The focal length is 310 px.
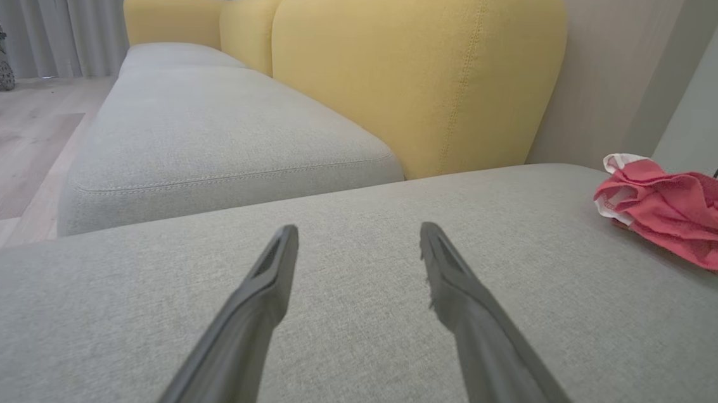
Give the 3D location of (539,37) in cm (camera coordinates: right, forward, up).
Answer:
(33.9, 57.4, 30.8)

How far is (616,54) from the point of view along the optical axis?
0.59 meters

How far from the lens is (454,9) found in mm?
546

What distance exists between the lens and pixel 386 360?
0.16m

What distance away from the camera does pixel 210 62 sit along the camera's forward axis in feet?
4.93

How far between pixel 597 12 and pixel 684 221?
55.0 centimetres

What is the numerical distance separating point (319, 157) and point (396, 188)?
208mm

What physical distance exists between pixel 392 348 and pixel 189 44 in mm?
2540

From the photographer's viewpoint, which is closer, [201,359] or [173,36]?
[201,359]

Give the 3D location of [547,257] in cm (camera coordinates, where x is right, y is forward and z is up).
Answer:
(16.1, 26.1, -4.8)

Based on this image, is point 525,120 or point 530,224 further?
point 525,120

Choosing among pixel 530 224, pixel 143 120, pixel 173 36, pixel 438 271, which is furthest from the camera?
pixel 173 36

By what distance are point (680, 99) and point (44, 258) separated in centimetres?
111.9

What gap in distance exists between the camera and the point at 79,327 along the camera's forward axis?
165 mm

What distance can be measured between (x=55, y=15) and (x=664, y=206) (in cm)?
385.8

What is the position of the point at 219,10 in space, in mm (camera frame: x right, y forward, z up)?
(-1024, 2248, 1410)

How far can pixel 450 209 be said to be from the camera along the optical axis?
330 millimetres

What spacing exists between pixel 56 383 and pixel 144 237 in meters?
0.13

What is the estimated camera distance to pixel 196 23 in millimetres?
2250

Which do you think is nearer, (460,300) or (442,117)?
(460,300)

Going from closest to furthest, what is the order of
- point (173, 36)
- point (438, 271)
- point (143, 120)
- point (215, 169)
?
point (438, 271), point (215, 169), point (143, 120), point (173, 36)

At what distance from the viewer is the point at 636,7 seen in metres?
0.55

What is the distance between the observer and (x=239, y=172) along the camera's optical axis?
0.47m
